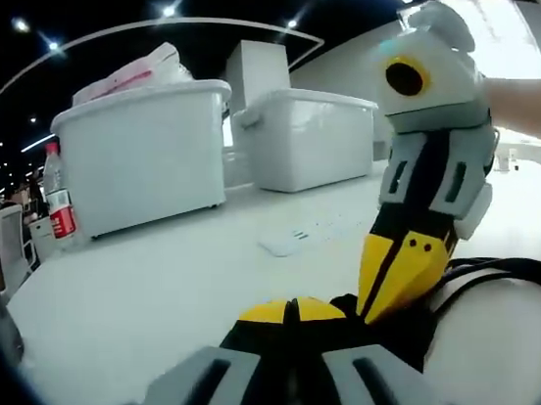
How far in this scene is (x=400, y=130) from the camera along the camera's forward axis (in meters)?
0.125

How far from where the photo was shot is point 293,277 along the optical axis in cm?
15.9

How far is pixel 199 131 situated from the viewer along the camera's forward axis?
38.9cm

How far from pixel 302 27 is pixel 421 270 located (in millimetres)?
3572

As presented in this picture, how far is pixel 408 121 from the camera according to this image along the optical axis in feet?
0.356

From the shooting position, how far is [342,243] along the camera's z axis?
0.664 ft

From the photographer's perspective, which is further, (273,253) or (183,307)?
(273,253)

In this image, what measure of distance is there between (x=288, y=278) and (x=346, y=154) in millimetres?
466

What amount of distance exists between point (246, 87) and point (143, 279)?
2.778 m

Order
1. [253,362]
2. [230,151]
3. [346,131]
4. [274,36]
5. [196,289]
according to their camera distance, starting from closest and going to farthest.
[253,362] < [196,289] < [346,131] < [230,151] < [274,36]

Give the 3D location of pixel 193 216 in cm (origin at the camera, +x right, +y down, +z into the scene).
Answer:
(-16.4, 3.0, 41.7)

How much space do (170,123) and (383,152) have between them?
8.948 ft

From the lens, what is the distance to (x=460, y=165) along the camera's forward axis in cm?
7.2

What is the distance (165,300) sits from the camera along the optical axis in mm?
142

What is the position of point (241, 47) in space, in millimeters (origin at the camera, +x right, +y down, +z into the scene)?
(-474, -2170, 2295)

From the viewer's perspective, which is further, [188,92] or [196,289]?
[188,92]

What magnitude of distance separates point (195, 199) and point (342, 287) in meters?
0.364

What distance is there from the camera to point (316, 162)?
0.488 m

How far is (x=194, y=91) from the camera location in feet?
1.166

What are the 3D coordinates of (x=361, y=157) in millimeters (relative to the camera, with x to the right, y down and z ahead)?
(271, -138, 570)

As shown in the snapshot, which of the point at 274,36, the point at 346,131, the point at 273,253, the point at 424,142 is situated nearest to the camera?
the point at 424,142

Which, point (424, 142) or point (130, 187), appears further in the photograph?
point (130, 187)

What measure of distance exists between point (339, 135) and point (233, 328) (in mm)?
524
